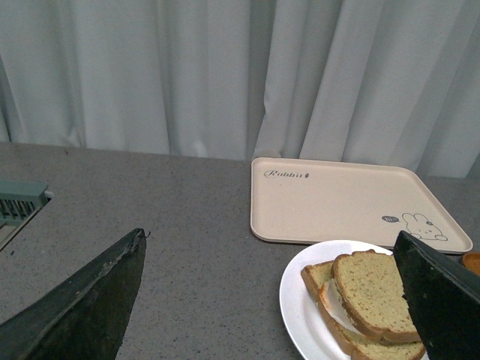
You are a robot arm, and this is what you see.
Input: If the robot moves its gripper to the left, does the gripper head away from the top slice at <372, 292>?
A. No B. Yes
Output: B. Yes
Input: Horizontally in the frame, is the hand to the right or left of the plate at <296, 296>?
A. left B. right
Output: A. left
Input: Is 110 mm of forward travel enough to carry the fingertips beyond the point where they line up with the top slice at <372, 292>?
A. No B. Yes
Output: A. No
